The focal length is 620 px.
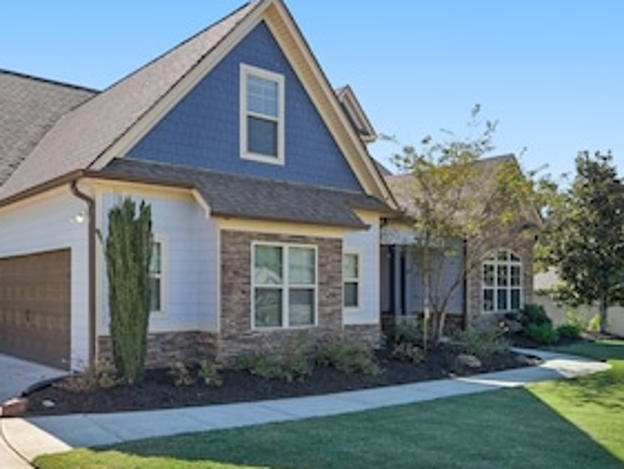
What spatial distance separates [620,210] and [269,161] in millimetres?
15136

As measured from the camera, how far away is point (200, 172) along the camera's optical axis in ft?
40.3

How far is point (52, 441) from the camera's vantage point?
6542mm

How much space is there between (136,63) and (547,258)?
1631 centimetres

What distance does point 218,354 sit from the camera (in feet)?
36.6

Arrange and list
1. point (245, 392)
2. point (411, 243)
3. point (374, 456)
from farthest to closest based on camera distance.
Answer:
1. point (411, 243)
2. point (245, 392)
3. point (374, 456)

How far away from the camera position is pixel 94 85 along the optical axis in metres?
19.7

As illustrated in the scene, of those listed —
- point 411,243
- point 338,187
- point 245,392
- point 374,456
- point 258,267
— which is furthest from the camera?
point 411,243

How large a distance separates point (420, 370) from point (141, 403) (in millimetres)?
6835

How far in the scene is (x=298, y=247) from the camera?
1289cm

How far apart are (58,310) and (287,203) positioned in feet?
16.5

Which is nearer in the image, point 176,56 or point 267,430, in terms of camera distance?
point 267,430

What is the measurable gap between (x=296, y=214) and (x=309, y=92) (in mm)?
3659

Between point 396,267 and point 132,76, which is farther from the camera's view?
point 396,267

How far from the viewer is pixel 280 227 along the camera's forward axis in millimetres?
12466

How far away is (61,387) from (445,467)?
19.6 ft

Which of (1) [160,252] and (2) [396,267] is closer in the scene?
(1) [160,252]

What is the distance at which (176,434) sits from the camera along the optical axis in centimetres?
710

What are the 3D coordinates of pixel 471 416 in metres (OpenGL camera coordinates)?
(2.20, -2.62, -9.23)

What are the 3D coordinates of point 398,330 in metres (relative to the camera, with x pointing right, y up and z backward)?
(2.09, -2.49, -16.47)

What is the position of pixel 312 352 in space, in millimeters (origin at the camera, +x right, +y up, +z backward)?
(-56, -2408, -12711)

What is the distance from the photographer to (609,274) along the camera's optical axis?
23.5 meters

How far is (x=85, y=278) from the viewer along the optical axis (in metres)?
10.4
